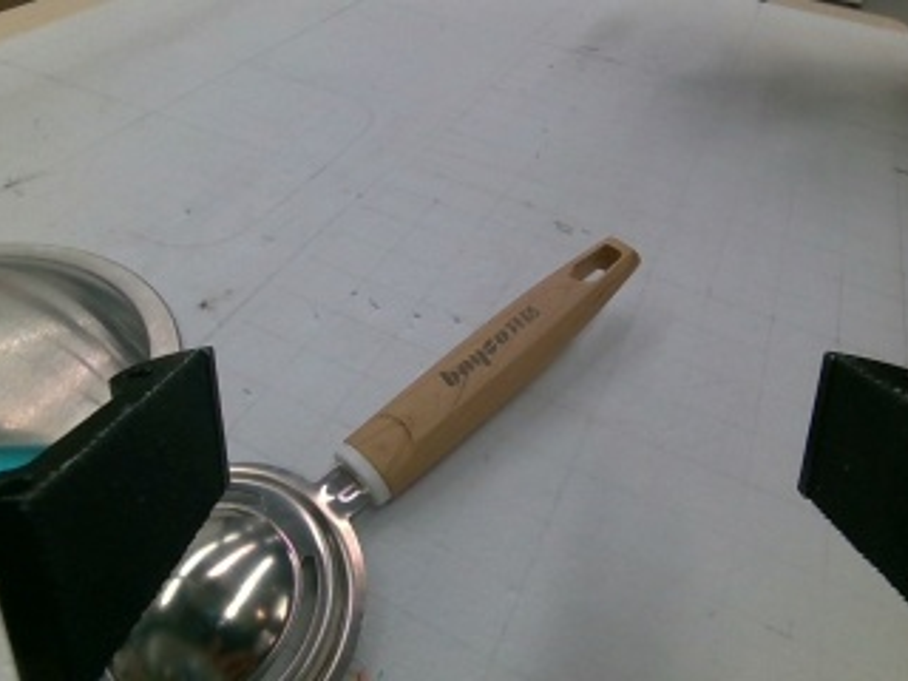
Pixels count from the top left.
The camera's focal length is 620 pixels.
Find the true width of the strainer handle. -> 2.2 centimetres
